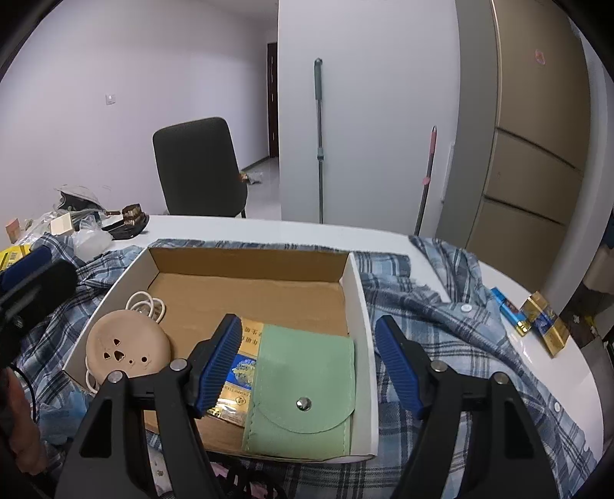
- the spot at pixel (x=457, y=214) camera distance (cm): 90.5
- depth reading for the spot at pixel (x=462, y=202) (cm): 85.5
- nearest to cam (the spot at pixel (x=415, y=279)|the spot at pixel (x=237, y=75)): spot at pixel (x=415, y=279)
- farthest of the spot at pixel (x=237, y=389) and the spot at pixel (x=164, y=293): spot at pixel (x=164, y=293)
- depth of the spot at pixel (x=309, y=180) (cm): 130.2
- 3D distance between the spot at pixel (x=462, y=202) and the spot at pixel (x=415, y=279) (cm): 85.2
